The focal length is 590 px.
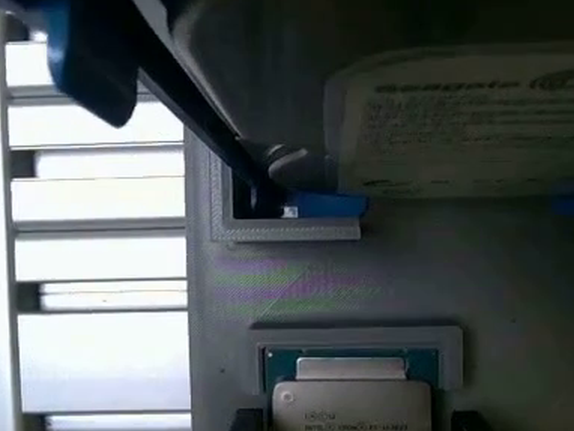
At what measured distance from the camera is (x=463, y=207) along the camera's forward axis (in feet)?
0.52

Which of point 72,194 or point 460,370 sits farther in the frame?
point 72,194

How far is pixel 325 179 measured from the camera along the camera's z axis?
118mm

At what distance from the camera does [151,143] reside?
17.4 cm

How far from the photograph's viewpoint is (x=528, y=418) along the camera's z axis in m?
0.16

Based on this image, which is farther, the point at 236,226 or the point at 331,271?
the point at 331,271

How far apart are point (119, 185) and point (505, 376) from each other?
0.12 metres

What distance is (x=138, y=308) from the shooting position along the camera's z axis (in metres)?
0.17

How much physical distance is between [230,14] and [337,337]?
12.1 centimetres

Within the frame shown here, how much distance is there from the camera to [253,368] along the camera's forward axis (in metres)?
0.15

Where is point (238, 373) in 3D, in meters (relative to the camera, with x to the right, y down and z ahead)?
(-0.013, 0.043, 0.160)

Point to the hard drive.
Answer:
(552, 116)

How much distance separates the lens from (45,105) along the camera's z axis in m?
0.18

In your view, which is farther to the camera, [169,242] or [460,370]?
[169,242]

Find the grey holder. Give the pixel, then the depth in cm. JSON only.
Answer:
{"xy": [356, 344], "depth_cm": 15.0}

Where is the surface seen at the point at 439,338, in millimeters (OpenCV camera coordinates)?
(39, 32, 148)

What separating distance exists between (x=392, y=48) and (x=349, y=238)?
0.265 feet

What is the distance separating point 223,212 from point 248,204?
1.1 cm

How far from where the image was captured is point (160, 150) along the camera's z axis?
17.4 centimetres
